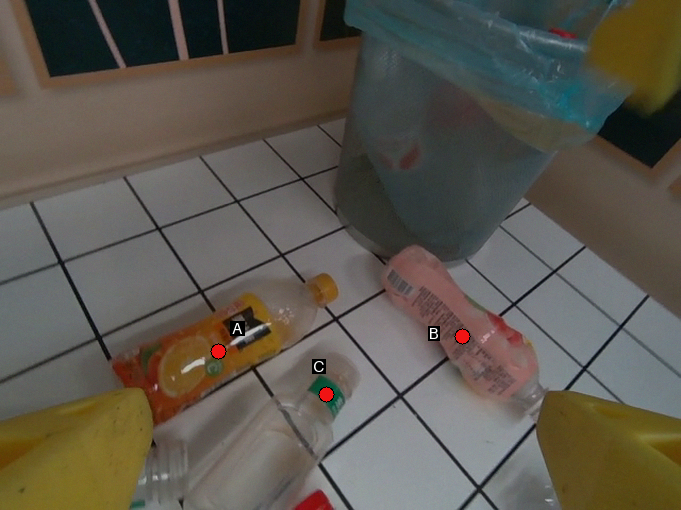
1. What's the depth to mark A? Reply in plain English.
Mark A has a depth from the camera of 33.4 cm.
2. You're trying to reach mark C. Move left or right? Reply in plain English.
The lateral correction needed for mark C is to the left.
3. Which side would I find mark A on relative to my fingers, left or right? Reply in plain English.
The side of the gripper that mark A is on is the left.
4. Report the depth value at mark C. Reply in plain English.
Along the camera's viewing axis, mark C is 33.7 cm out.
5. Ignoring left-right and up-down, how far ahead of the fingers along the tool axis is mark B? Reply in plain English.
Looking down the gripper's axis, the fingertips are behind mark B by 25.1 cm.
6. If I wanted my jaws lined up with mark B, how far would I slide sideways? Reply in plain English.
Laterally, mark B lies away from the gripper tips by 11.4 cm to the right.
